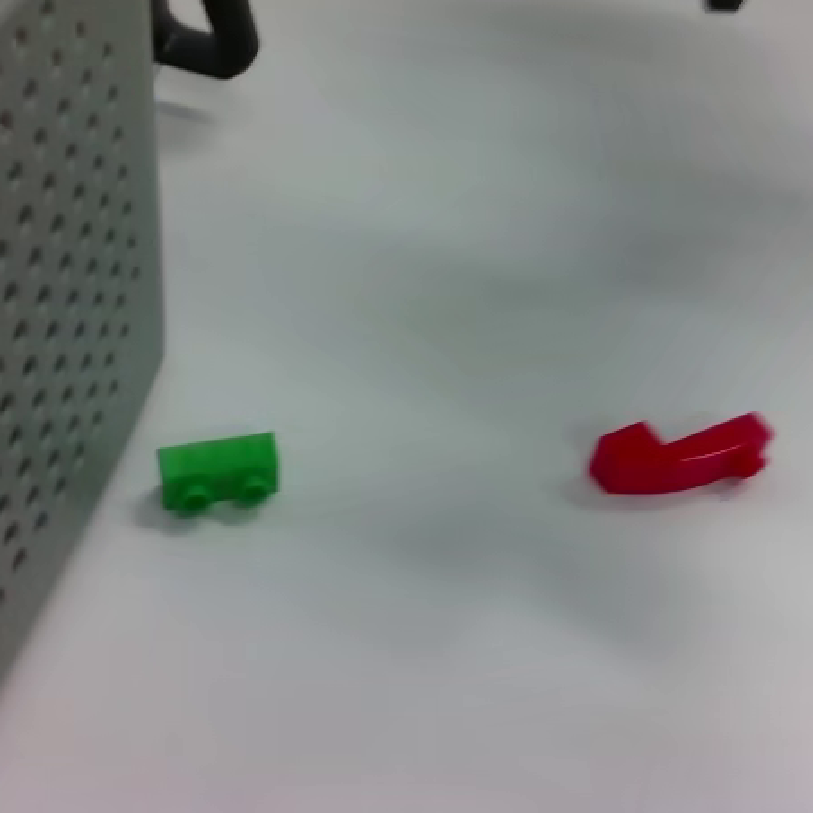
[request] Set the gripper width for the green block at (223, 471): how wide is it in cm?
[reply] ~1.6cm
